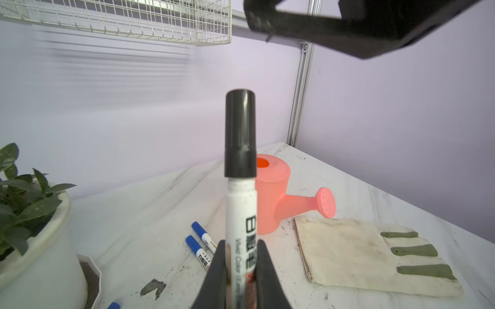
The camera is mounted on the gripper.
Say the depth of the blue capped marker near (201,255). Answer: roughly 281 mm
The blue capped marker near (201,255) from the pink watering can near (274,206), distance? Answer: roughly 144 mm
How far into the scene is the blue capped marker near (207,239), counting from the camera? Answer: roughly 306 mm
